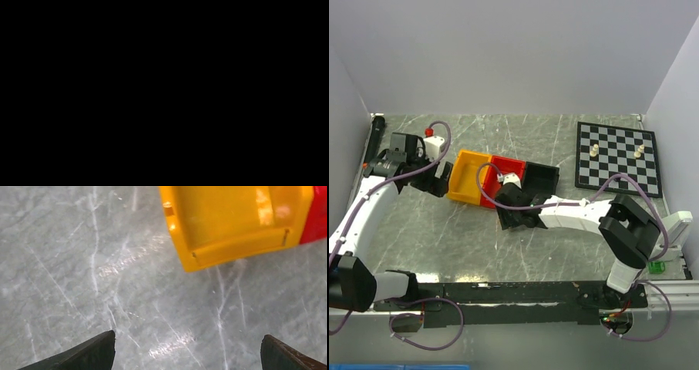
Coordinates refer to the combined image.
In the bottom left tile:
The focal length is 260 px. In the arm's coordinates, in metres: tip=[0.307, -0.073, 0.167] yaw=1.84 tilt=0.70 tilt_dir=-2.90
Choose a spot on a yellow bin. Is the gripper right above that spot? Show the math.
Yellow bin: pixel (231, 202)
Spot straight below the gripper: (191, 299)
Offset right in the picture ≈ 0.043 m
Offset up in the picture ≈ 0.107 m
Picture right, in the arm's axes = (cos(yaw), sin(yaw)) = (cos(1.84), sin(1.84)) = (-0.266, 0.964)
Picture up, in the arm's axes = (-sin(yaw), cos(yaw)) = (-0.964, -0.266)
Move = offset right × picture right + offset up × picture up = 0.043 × (-0.266, 0.964) + 0.107 × (-0.964, -0.266) = (-0.115, 0.013) m
New position = tip + move = (0.307, -0.073) + (-0.115, 0.013) = (0.192, -0.060) m
Distance to move = √((-0.115)² + 0.013²) = 0.116 m
Lined up (within 0.02 m)? 0.116 ≥ 0.02, so no
